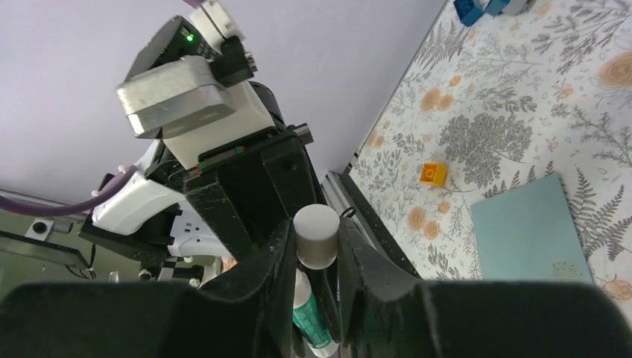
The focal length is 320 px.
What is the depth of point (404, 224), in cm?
54.1
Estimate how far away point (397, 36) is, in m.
0.727
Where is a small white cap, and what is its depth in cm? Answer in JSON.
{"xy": [317, 220], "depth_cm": 13.4}
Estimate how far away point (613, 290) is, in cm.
28.3
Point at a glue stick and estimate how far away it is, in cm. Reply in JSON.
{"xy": [305, 317], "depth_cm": 18.5}
